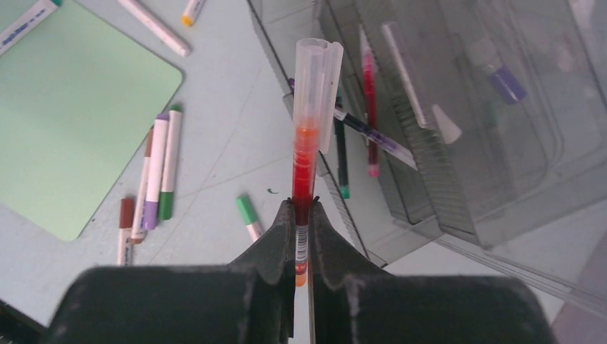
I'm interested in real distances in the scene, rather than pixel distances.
Work out how far the point at x=192, y=86 is from the point at x=452, y=259. Round it. Tell me briefly.
Somewhere around 35 cm.
Find the difference in distance from the camera, the point at x=192, y=86 versus the point at x=379, y=29. Round it. Tell me briefly.
Approximately 12 cm.
Identify the one closer to the camera: the point at x=143, y=284 or the point at x=581, y=259. Answer in a sentence.
It's the point at x=143, y=284.
what depth is the point at x=78, y=18 at
Round it. Tell me briefly.
33 cm from the camera.
Tell me how far into the scene the point at x=91, y=148 sits, measured from the camera. Round it. Answer in a sentence.
I'd estimate 33 cm.
Measure how far the point at x=143, y=284 and the point at x=78, y=18 are from each other. Round it. Tell me briefly.
Roughly 41 cm.
I want to know how far the point at x=452, y=259 is from the camera. Round it. Tell me briefly.
About 36 cm.
